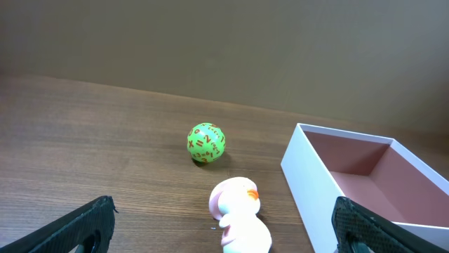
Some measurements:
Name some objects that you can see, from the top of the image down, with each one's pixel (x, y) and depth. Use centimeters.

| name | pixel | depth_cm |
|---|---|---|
| green ball | [206, 143] | 35.2 |
| white box | [320, 165] | 29.1 |
| white plush toy | [235, 202] | 26.9 |

